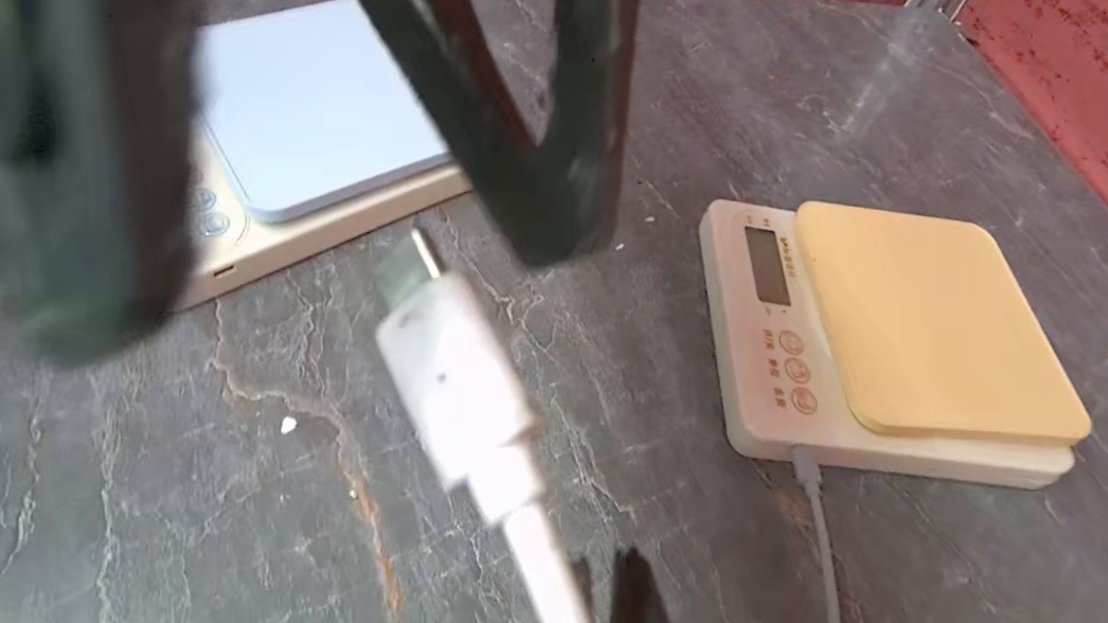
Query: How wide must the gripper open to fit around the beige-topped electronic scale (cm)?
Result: 17.7 cm
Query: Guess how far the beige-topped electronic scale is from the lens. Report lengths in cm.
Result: 33.8 cm
